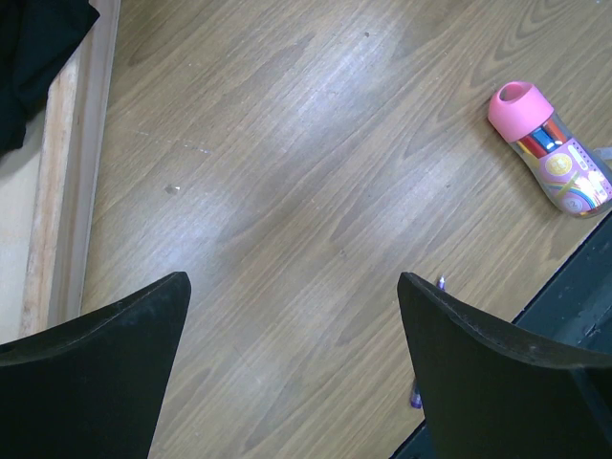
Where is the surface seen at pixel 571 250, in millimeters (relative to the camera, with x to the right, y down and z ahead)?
(254, 15, 357)

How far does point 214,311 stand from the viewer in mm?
312

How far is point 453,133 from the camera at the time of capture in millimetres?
336

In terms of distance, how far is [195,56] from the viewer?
11.87 inches

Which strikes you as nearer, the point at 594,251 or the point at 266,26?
the point at 266,26

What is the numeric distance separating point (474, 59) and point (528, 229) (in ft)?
0.54

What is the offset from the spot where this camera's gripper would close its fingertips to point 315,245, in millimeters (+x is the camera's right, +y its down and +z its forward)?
(12, -9, 172)

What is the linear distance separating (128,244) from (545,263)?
375 mm

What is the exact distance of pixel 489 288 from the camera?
346 mm

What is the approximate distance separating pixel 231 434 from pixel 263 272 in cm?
14.2

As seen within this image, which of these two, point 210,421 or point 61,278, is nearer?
point 61,278

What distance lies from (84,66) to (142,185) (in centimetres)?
9.1

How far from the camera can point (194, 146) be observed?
30.4 cm

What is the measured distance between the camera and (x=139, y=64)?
0.30 metres

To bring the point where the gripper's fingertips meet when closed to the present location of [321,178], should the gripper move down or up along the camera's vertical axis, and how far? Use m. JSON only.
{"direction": "up", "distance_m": 0.066}

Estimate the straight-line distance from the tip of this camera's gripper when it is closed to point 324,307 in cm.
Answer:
18.2

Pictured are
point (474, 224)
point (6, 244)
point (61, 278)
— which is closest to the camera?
point (61, 278)

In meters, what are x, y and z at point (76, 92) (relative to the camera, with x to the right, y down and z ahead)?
(-0.153, -0.093, 0.243)

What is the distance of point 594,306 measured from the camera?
1.190 ft

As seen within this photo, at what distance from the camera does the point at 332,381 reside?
0.33m

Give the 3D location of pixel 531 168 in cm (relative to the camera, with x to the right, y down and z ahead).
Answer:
(20.0, -5.9, 33.3)

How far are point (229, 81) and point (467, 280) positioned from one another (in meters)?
0.27

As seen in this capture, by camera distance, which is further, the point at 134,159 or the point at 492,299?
the point at 492,299

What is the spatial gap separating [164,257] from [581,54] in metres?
0.42

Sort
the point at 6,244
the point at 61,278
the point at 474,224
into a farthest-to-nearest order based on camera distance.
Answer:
1. the point at 474,224
2. the point at 6,244
3. the point at 61,278

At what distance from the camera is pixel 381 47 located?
323mm

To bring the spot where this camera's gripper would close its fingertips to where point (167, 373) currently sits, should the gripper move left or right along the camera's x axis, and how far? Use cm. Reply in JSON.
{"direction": "left", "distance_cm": 4.2}
